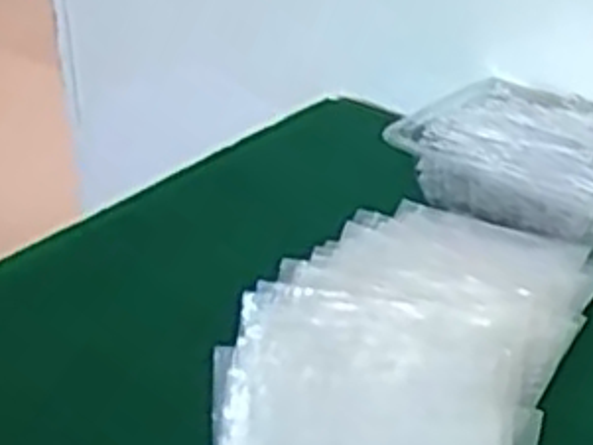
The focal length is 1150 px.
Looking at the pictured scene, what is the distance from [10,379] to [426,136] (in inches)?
12.56

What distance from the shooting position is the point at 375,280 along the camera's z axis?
60.2 cm

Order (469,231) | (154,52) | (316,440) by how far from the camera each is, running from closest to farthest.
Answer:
(316,440) → (469,231) → (154,52)

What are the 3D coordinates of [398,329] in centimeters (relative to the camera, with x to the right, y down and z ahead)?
(4.9, 5.2, 55.6)

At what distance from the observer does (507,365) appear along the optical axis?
0.54m

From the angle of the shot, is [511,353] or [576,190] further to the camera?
[576,190]

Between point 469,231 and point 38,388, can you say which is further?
point 469,231

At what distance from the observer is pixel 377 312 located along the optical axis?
0.57 m

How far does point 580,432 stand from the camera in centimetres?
58.1

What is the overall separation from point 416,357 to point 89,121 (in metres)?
0.66

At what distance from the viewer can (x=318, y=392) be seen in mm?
518

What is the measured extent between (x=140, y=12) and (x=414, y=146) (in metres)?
0.42

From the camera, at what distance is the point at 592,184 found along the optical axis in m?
0.71

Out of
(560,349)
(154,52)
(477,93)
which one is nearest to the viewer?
(560,349)

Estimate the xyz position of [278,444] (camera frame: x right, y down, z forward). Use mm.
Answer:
(-8, 97, 503)

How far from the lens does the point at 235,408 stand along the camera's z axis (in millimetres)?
518

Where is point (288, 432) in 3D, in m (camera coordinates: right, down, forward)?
(-0.004, 0.093, 0.505)

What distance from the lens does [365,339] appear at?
547 millimetres

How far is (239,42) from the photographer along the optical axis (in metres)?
1.10

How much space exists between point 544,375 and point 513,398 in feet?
0.21

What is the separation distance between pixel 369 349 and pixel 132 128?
627 mm

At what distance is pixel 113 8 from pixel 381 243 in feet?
1.76

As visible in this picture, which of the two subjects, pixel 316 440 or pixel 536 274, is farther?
pixel 536 274
